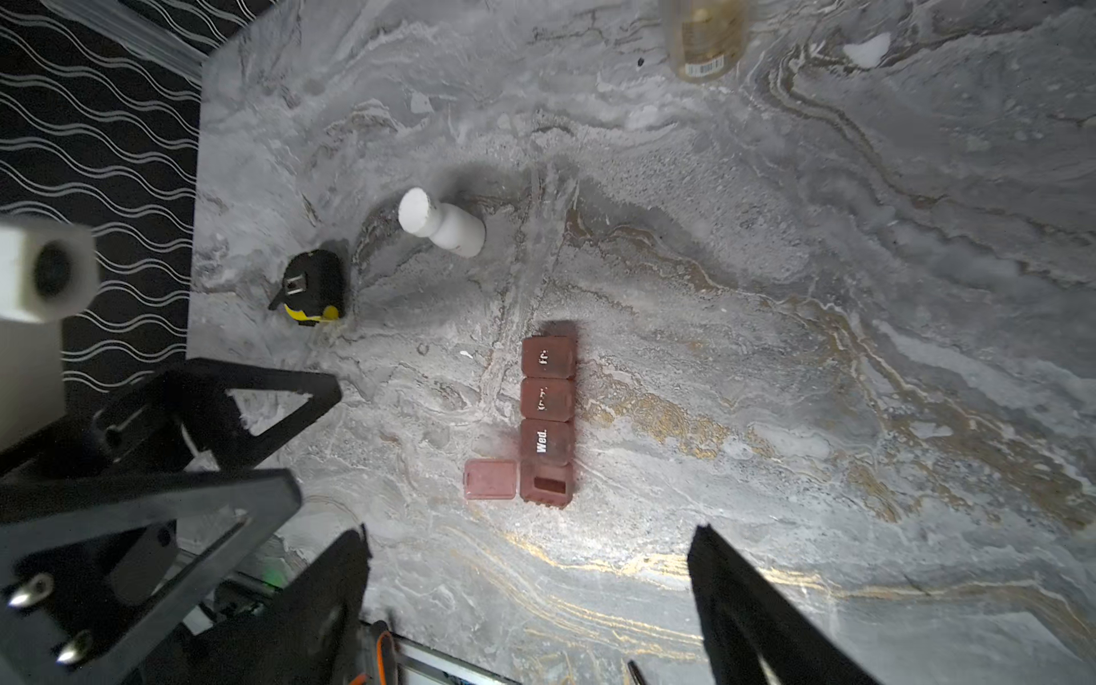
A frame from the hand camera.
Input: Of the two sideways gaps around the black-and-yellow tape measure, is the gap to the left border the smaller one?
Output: Yes
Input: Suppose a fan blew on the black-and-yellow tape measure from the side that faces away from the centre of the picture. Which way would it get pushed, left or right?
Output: Right
